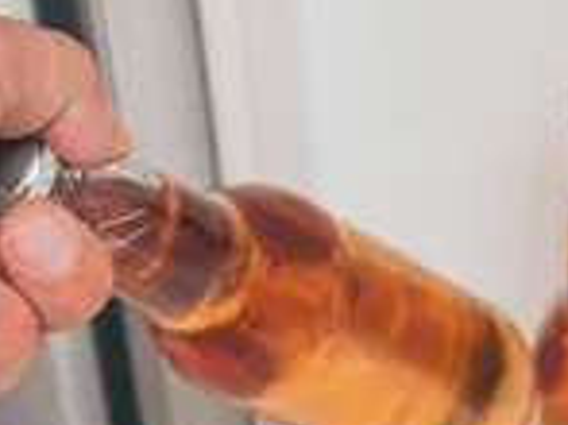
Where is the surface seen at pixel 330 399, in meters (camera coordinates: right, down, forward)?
(0.02, 0.06, 0.82)

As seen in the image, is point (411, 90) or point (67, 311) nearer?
point (67, 311)

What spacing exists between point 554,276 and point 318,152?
0.10 meters

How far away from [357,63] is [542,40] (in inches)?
2.9

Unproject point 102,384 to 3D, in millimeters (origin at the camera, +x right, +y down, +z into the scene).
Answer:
(-74, 70, 1000)

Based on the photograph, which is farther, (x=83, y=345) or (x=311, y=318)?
(x=83, y=345)

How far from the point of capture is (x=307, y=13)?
841 mm

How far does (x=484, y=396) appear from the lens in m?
0.87

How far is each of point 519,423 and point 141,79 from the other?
188 mm

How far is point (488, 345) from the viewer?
856mm

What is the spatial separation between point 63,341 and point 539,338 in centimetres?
21

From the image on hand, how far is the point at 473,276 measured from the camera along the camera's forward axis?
91cm

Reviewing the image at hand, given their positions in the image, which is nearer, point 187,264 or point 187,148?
point 187,264

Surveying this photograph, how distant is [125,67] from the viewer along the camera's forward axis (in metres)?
0.85

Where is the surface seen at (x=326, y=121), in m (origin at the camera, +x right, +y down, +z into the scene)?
(0.02, -0.03, 0.88)

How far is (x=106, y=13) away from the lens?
2.74 feet

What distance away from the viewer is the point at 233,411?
98cm

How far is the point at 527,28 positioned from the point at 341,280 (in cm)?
10

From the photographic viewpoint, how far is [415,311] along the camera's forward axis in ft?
2.70

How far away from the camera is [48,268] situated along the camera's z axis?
68cm

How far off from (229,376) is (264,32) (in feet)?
0.40
